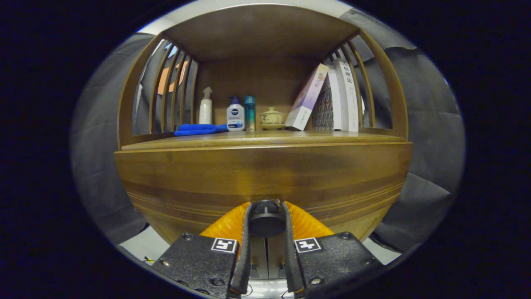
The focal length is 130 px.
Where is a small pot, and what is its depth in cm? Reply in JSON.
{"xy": [270, 116], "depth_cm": 39.8}
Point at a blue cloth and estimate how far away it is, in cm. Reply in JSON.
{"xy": [188, 129], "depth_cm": 32.8}
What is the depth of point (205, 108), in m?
0.410
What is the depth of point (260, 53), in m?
0.388
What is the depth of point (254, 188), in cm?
13.5
